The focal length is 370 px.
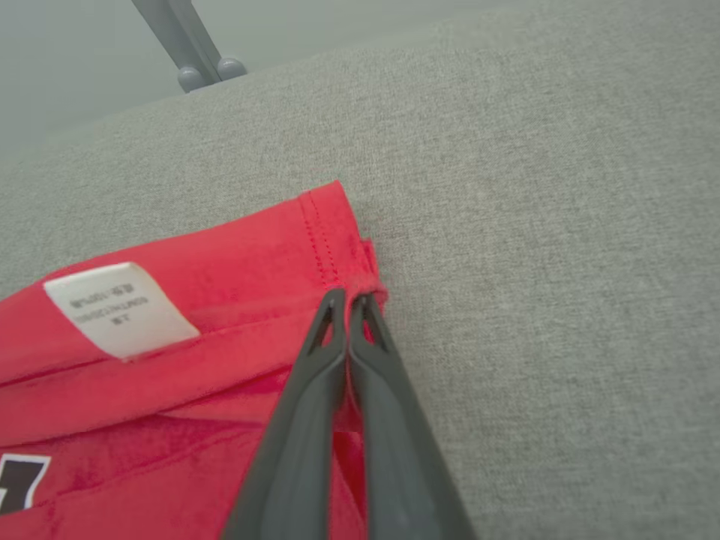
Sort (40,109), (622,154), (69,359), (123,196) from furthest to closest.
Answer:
(40,109), (123,196), (622,154), (69,359)

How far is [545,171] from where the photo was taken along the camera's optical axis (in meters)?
0.165

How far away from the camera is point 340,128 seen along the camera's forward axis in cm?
20.3

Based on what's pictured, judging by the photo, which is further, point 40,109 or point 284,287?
point 40,109

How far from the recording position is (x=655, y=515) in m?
0.104

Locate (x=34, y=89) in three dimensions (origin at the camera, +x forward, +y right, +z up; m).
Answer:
(0.540, -0.522, 0.290)

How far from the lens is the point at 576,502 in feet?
0.356

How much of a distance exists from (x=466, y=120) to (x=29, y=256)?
25.5 cm

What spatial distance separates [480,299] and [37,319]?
7.30 inches

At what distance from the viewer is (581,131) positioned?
0.567 ft

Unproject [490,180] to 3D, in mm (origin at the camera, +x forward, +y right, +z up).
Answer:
(167, 57, 39)

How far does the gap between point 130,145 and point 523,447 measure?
27.7 cm

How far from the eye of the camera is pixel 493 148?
17.6 cm

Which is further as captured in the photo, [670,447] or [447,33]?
[447,33]

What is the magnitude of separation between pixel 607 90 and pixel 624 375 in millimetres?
139

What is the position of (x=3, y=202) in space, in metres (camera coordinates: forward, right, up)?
(0.235, -0.249, 0.047)

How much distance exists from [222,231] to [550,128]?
0.156 m

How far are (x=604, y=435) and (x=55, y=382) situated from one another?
0.197 m

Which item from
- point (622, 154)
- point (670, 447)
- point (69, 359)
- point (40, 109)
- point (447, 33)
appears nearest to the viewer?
point (670, 447)

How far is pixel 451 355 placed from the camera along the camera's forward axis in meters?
0.133

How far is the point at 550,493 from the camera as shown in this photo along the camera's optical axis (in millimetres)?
110

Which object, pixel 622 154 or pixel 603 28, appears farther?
pixel 603 28

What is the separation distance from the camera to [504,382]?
4.98 inches
